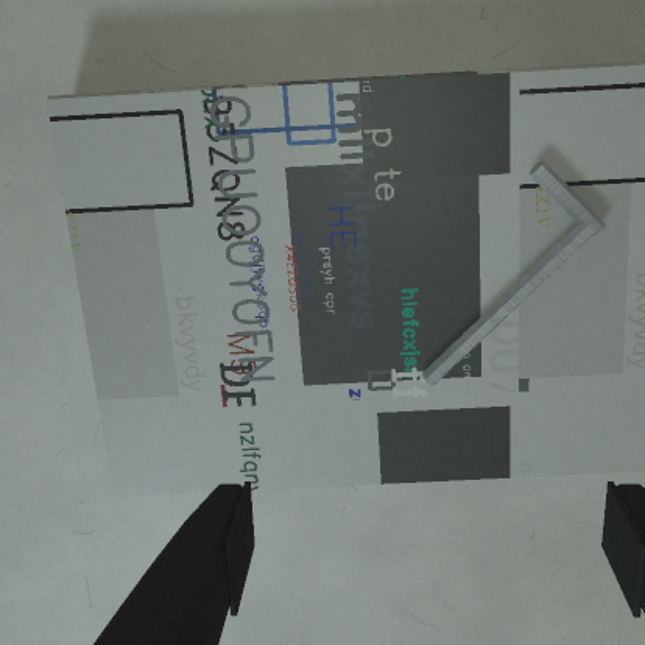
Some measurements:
The book is at a depth of 0.257 meters.
In the end effector's own frame, reaching the hex key takes a move of 0.043 meters to the right, 0.023 meters up and 0.105 meters forward.
Point (254, 119) sits 0.144 meters from the gripper's fingertips.
